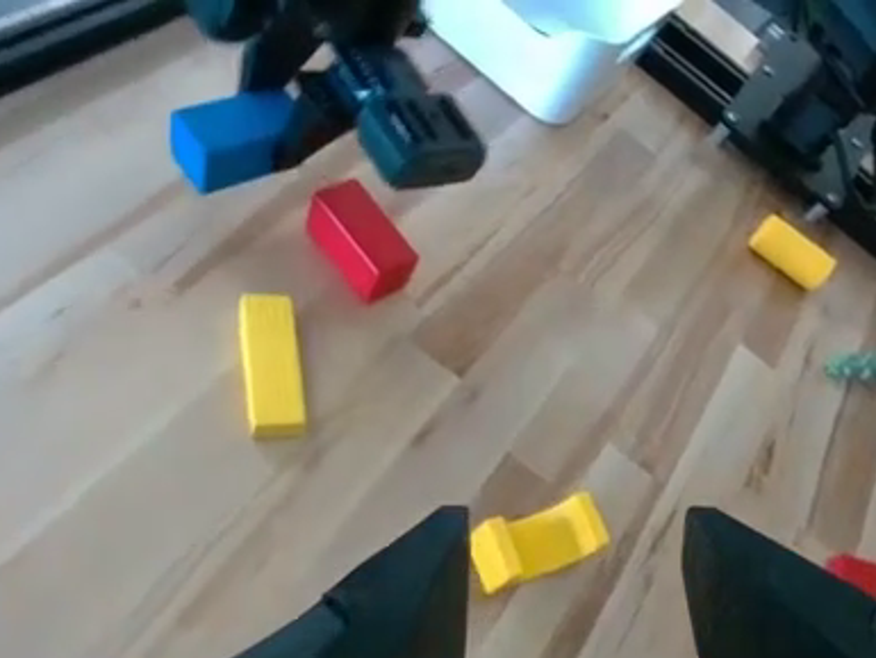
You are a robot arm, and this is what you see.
- If the blue cube located at <226, 128> were slid left in the camera's view with the gripper held still, would the two get closer?
- No.
- Approaching the crooked yellow block located at <529, 547> to sweep it apart from the red block located at <362, 242>: come at it from the right or left, in camera terms?
- Left.
- Trimming the image from the bottom edge upward, which of the red block located at <362, 242> or the crooked yellow block located at <529, 547> stays visible longer?
- The red block.
- Cropping steadily from the left border, which object starts losing pixels first: the crooked yellow block located at <529, 547> or the blue cube located at <226, 128>?
- The blue cube.
